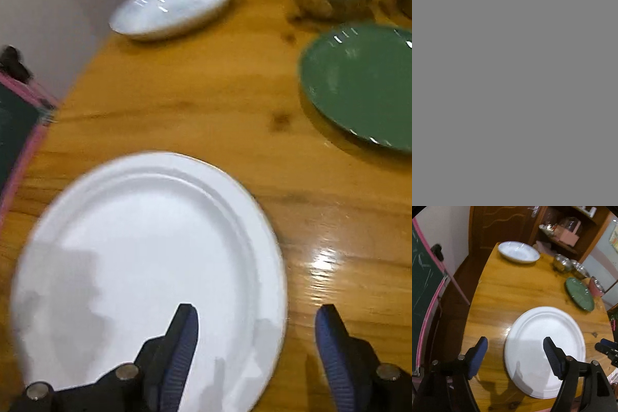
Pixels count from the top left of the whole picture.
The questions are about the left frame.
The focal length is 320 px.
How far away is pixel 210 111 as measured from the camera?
11.06 inches

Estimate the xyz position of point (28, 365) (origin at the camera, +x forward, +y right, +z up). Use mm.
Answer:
(202, -151, -123)

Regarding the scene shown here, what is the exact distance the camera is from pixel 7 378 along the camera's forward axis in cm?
22.1

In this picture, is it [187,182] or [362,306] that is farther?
[187,182]

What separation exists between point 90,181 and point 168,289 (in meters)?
0.120

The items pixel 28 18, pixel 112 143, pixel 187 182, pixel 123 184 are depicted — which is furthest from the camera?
pixel 28 18

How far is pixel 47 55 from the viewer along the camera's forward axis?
887 millimetres

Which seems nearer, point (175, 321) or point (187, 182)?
point (175, 321)

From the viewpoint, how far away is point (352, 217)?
0.646 feet

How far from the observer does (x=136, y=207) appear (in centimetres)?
24.3

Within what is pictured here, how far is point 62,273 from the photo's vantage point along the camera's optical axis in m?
0.239

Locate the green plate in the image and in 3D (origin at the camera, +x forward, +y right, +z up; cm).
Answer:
[393,87], at (22.8, 16.1, 11.0)

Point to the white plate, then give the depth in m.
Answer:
(148, 287), 0.213 m

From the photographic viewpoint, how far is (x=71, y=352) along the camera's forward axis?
8.10 inches

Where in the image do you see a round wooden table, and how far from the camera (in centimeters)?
[408,236], 17.8 centimeters

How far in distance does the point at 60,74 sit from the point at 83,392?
3.775 feet

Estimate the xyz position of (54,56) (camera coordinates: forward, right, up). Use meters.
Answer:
(0.919, -0.548, 0.526)

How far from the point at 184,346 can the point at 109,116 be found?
11.47 inches

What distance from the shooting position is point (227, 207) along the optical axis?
20.7cm

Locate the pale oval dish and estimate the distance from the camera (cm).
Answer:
(173,5), 40.7 cm

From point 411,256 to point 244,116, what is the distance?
0.178 meters
